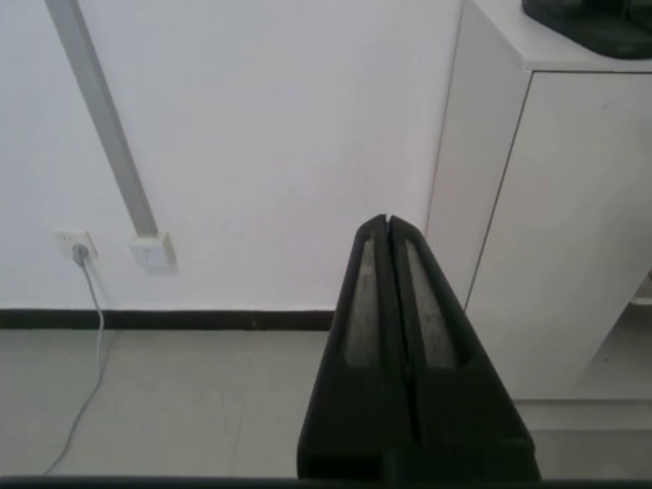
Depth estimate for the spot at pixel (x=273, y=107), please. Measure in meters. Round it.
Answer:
About 0.65 meters.
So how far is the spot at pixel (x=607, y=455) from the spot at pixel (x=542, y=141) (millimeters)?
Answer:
About 702 millimeters.
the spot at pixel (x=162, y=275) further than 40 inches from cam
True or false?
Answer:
False.
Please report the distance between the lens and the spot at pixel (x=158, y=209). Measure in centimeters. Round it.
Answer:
About 77 centimeters.
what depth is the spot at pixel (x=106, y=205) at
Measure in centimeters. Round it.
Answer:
About 77 centimeters.
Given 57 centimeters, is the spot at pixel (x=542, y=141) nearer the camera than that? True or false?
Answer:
True.
